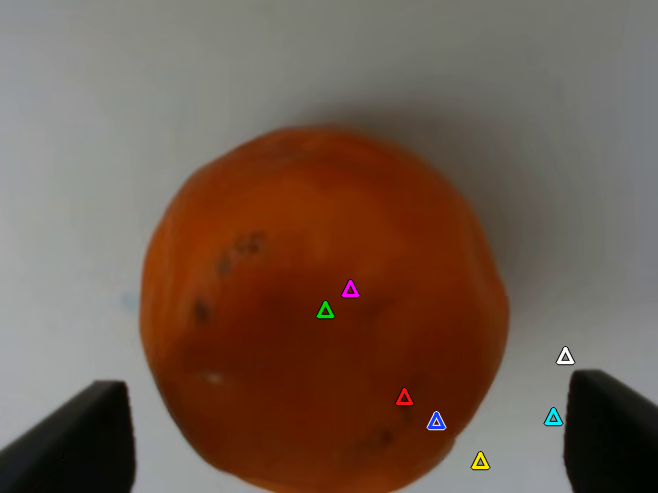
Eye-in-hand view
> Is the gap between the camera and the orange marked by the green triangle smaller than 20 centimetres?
yes
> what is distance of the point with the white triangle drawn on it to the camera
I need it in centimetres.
16.7 centimetres
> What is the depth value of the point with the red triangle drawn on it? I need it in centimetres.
11.0 centimetres
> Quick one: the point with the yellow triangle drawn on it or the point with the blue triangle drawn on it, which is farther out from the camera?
the point with the yellow triangle drawn on it
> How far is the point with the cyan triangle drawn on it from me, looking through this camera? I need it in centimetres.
17.1 centimetres
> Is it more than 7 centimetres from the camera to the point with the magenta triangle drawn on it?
yes
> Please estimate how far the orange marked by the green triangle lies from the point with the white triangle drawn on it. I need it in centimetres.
8.9 centimetres
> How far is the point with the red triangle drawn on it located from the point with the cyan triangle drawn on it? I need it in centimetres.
8.0 centimetres
